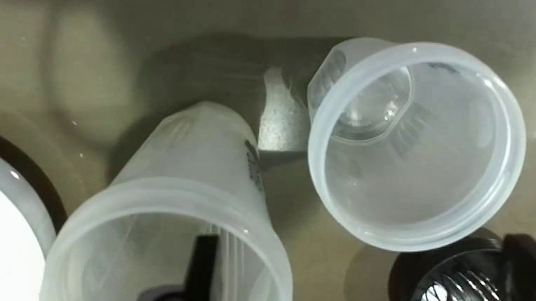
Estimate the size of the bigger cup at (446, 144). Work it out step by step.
Actual size ~ 9.1 cm
Edge pixels: (309, 144), (525, 144)
Size in the image = 525 - 309 = 216 px
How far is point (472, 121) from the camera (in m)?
0.25
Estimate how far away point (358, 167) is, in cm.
31.6
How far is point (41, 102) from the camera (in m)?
0.33
